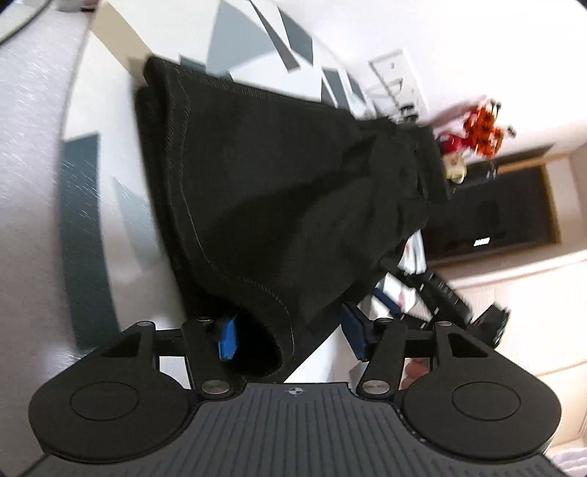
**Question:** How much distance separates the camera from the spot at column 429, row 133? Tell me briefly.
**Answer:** I'd estimate 0.832 metres.

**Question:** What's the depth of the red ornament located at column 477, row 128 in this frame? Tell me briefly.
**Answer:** Its depth is about 0.755 metres.

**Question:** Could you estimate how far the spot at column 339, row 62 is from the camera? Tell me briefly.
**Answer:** Close to 0.505 metres.

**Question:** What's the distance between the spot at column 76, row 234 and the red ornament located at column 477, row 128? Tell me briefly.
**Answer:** Somewhere around 1.074 metres.

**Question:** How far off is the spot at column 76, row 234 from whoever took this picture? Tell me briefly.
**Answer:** The depth is 0.096 metres.

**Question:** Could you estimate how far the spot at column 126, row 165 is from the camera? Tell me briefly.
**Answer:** About 0.124 metres.

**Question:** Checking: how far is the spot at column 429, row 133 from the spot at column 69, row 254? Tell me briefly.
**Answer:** Best guess: 1.014 metres.

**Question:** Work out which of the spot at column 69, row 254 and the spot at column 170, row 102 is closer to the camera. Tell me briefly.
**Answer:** Pretty sure it's the spot at column 69, row 254.

